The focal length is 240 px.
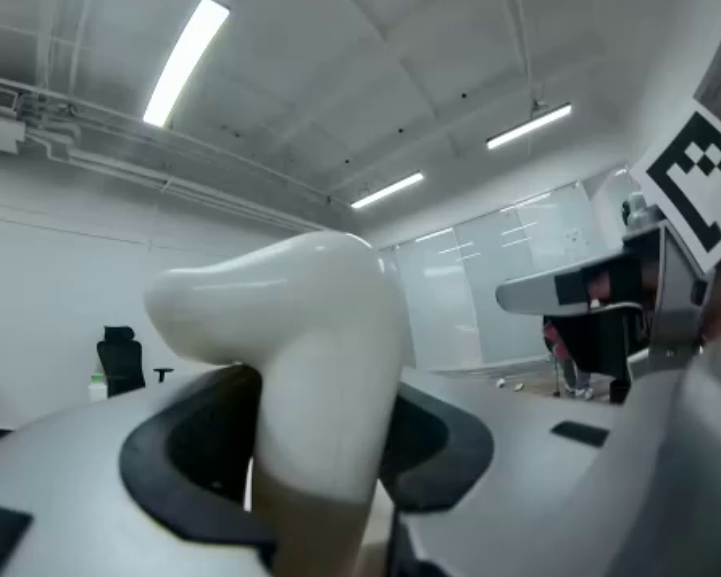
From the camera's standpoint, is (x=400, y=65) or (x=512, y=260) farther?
(x=512, y=260)

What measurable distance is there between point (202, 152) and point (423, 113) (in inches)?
126.83

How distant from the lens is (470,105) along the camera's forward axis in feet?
9.570

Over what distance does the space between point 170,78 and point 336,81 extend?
1.959m

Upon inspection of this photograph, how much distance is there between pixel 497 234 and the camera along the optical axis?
382.8 centimetres

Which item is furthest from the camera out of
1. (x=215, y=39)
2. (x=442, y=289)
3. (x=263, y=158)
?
(x=442, y=289)

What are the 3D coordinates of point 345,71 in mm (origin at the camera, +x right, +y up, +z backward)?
(-43, 2482, -2159)

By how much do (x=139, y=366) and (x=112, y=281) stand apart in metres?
0.953

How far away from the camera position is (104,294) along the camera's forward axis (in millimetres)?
1625

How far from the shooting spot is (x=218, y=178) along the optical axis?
281.9cm

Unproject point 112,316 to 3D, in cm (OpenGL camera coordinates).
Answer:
(-245.1, -40.2, -168.4)

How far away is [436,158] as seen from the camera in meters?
4.146

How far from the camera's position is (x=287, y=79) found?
210.5 cm

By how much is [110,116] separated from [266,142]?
214.3 centimetres

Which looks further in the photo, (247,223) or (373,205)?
(373,205)

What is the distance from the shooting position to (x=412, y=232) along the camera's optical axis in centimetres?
459.4

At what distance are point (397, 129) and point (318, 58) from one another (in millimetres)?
1784

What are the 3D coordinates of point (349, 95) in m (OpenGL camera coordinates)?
(-0.036, 2.494, -2.593)

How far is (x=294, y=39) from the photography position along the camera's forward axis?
1.631 meters

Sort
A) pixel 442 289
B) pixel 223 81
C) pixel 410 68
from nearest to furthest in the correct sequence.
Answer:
pixel 223 81 → pixel 410 68 → pixel 442 289

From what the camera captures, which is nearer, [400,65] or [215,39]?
[215,39]

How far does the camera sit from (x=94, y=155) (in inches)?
46.77

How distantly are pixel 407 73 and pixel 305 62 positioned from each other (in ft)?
4.113
